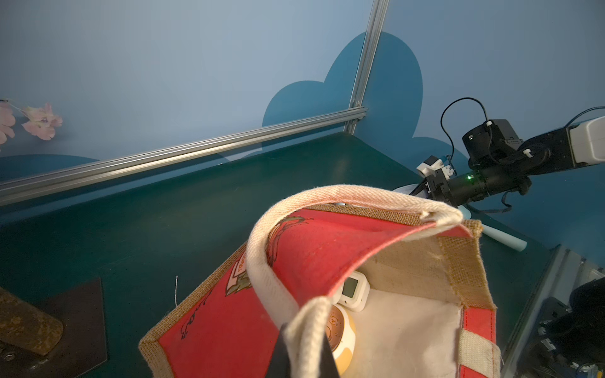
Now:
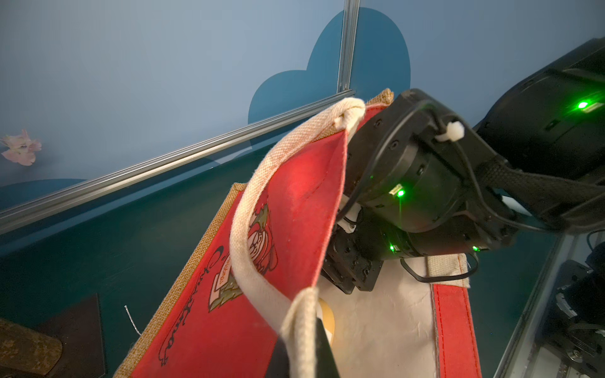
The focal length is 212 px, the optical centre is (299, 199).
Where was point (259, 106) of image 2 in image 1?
[274, 111]
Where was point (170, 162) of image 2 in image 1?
[181, 154]
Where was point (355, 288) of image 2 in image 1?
moved
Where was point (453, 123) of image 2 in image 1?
moved
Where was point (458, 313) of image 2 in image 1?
moved
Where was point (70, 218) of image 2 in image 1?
[75, 197]
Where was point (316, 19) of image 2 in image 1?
[339, 36]
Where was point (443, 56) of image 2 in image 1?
[453, 92]
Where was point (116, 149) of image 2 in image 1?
[131, 134]
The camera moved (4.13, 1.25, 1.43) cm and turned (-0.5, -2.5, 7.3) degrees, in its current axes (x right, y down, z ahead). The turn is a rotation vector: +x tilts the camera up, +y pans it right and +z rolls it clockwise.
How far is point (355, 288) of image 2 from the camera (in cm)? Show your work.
Match in image 1: it moved, so can't triangulate
Estimated depth: about 21.7 cm
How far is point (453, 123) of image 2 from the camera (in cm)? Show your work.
Match in image 1: it moved, so can't triangulate
Estimated depth: about 11.1 cm
